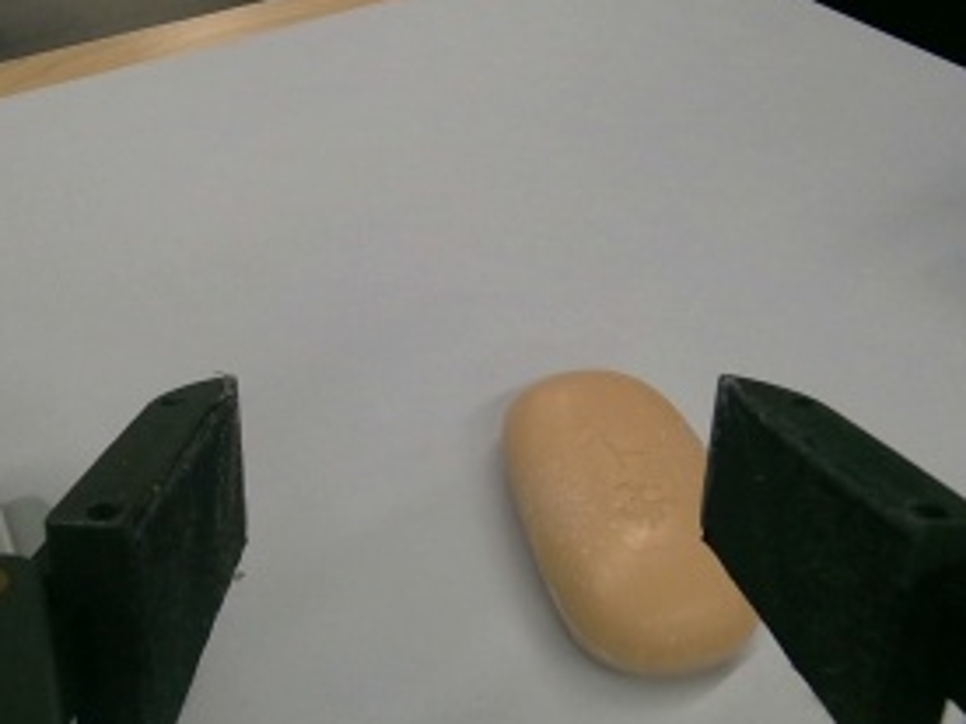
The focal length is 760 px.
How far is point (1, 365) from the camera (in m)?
0.25
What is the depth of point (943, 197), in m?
0.34
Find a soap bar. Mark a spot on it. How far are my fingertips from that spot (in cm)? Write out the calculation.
Where the fingertips would meet: pixel (460, 435), depth ~ 11.4 cm
Soap bar: pixel (603, 449), depth ~ 20.8 cm
Ahead = object depth - fingertip depth = 20.8 - 11.4 = 9.4 cm
Right of the fingertips ~ 4.7 cm
Down from the fingertips ~ 1.0 cm
Total distance = sqrt(ahead**2 + right**2 + down**2) = sqrt(9.4**2 + 4.7**2 + 1.0**2) = 10.6 cm
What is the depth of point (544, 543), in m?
0.20
